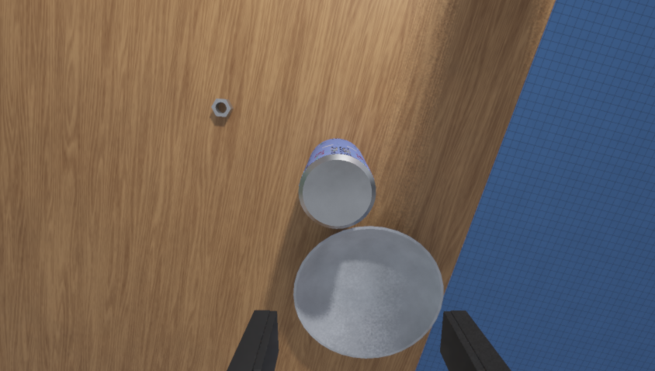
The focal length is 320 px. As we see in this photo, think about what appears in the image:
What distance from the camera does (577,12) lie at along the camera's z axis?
1.085 meters

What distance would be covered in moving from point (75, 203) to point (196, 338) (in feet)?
0.782

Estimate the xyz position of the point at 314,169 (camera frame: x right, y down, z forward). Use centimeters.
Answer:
(-1.1, -1.3, 26.6)

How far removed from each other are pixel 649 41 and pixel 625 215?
2.072ft

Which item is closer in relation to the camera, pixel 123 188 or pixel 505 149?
pixel 123 188

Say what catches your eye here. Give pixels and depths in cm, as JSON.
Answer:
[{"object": "bowl", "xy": [368, 292], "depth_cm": 42.7}, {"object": "can", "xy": [337, 185], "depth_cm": 26.9}, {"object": "nut", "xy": [216, 107], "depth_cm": 36.8}]

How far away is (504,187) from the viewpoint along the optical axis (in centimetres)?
124.3

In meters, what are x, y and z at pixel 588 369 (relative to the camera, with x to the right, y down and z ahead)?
(1.168, 0.821, 1.447)

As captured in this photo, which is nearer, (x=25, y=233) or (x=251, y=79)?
(x=251, y=79)

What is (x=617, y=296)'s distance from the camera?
135.2 cm

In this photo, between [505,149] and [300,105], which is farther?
[505,149]

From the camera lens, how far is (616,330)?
54.86 inches

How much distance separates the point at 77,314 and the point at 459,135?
0.559 m

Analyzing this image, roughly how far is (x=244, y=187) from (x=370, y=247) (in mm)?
174

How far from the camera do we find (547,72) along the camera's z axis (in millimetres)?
1135

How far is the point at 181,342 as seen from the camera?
45.7cm

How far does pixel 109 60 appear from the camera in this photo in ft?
1.191

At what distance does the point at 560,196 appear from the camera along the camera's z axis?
1.248 metres
